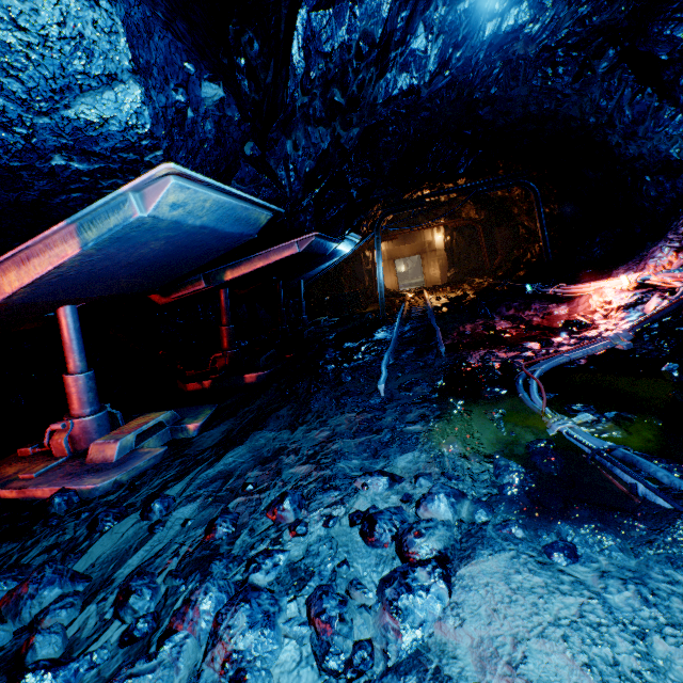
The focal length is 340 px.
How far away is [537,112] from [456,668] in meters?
8.88

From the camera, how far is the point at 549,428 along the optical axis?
9.20ft

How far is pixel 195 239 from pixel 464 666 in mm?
3248

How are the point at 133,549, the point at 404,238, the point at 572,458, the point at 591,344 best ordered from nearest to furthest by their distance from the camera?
the point at 133,549, the point at 572,458, the point at 591,344, the point at 404,238

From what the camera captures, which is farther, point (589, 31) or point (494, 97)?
point (494, 97)

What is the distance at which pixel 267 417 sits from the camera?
3.95 metres

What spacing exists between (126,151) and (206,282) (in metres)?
3.43

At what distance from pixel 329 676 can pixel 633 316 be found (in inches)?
197

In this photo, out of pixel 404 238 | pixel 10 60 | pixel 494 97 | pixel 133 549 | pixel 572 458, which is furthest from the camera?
pixel 404 238

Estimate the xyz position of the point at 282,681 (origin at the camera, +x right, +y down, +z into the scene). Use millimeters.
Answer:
(-227, 1303, 1310)

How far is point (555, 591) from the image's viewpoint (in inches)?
54.1

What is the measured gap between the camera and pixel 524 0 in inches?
117

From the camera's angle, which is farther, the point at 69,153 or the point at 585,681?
the point at 69,153

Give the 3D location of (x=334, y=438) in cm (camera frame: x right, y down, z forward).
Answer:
(-6, 90, 319)

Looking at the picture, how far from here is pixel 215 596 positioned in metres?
1.59

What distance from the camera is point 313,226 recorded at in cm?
568

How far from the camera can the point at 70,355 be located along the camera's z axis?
3.50m

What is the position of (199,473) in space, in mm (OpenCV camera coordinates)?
(-1208, 1117, 2895)

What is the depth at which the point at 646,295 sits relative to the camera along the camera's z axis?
175 inches

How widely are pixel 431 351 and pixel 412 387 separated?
183 cm

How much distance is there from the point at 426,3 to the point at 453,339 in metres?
4.71

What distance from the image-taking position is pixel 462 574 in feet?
5.13

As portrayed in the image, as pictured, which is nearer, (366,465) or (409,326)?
(366,465)
